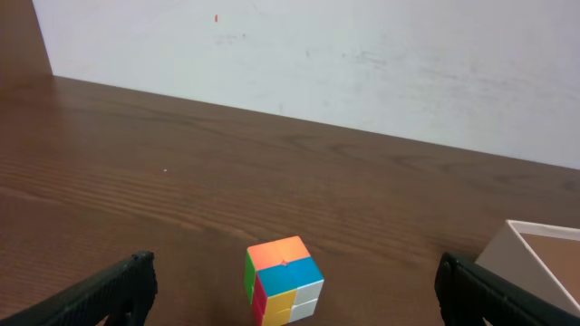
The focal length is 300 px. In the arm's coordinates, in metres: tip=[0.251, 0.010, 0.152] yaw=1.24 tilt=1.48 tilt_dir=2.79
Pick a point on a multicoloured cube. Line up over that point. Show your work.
Multicoloured cube: at (285, 280)
Where the gripper would land: below the image
Error right in the image ≈ 0.014 m
Error up in the image ≈ 0.081 m
Image right, in the arm's axes = (cos(yaw), sin(yaw)) = (cos(1.24), sin(1.24)) = (0.325, 0.946)
Image up, in the arm's axes = (-sin(yaw), cos(yaw)) = (-0.946, 0.325)
Move = error right × image right + error up × image up = 0.014 × (0.325, 0.946) + 0.081 × (-0.946, 0.325) = (-0.072, 0.040) m
New position = tip + move = (0.251, 0.010) + (-0.072, 0.040) = (0.179, 0.050) m
Length of the move = √((-0.072)² + 0.040²) = 0.082 m
Lined up before moving (within 0.02 m)? 0.082 ≥ 0.02, so no
